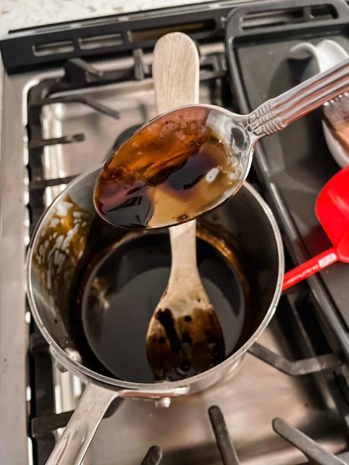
**Question:** In this image, is the saucepan rim narrower than 0.4m?
**Answer:** yes

**Question:** Jaw opening for the wooden spoon handle at column 171, row 97, in metres? Digits only.
**Answer:** 0.030

**Question:** Let me know the depth of the stained wooden spoon at column 186, row 290. (in metres) Digits only.
**Answer:** 0.477

**Question:** Which lies at a shorter distance from the camera: the wooden spoon handle at column 171, row 97 or the saucepan rim?
**Answer:** saucepan rim

